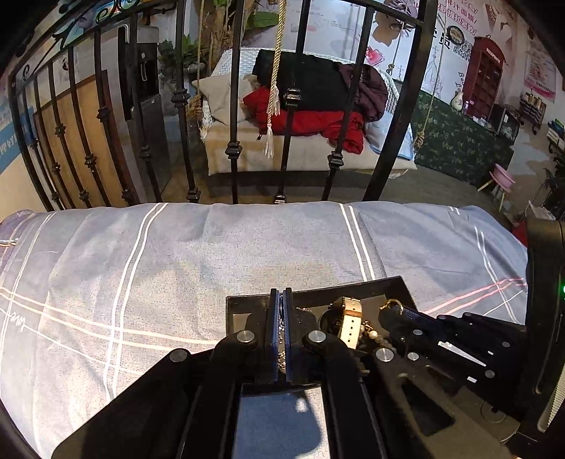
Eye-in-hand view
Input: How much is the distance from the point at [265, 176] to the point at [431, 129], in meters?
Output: About 1.660m, straight-line.
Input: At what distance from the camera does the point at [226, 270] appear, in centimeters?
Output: Depth: 24.7cm.
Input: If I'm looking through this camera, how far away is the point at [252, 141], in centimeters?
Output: Depth: 85.9cm.
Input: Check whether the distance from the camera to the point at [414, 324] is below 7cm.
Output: no
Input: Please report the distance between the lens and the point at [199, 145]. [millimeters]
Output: The depth is 1452mm.
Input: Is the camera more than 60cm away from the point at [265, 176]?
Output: yes
